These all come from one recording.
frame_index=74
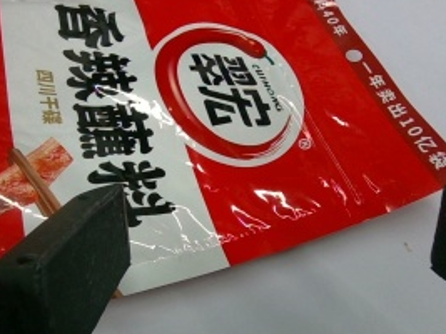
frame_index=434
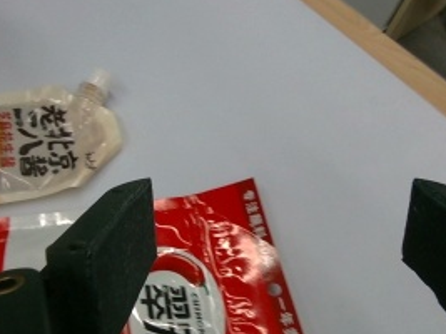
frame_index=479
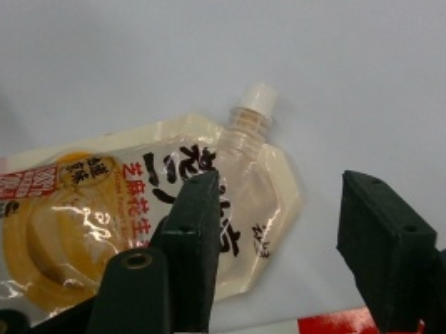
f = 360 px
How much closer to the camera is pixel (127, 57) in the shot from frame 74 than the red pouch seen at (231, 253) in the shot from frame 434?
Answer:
7.4 centimetres
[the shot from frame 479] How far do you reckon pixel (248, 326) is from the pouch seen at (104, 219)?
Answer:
7.6 centimetres
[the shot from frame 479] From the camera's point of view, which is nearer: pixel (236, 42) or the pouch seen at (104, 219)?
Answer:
the pouch seen at (104, 219)
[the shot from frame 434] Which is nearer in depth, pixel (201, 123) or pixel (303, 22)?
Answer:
pixel (201, 123)
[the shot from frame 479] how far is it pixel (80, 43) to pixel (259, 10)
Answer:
11.5 centimetres
